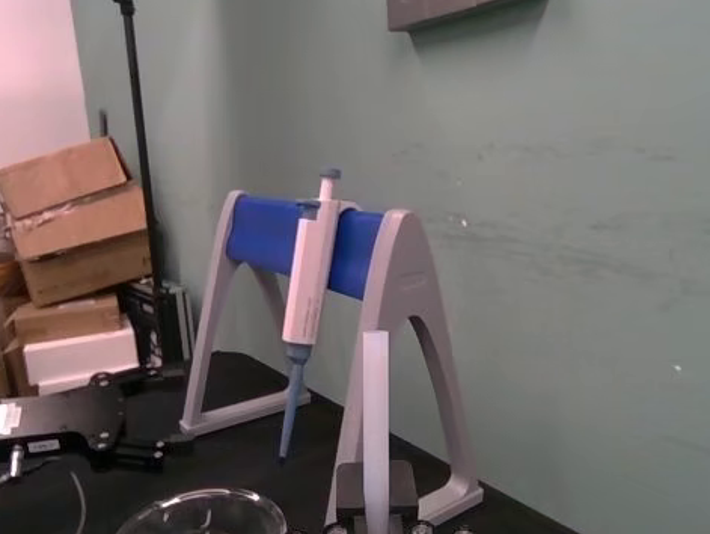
Prompt: Next: the surface at (241, 370) or the surface at (691, 180), which is closer to the camera?
Response: the surface at (691, 180)

Prompt: In terms of distance from the camera, does the surface at (131, 398) exceed the surface at (38, 438)?
Response: yes

Prompt: Guess how far the surface at (570, 162) is from the lens. Answer in inches.
Response: 28.9 inches

Prompt: i need the depth for the surface at (85, 71)
Answer in inches.
Response: 96.3 inches

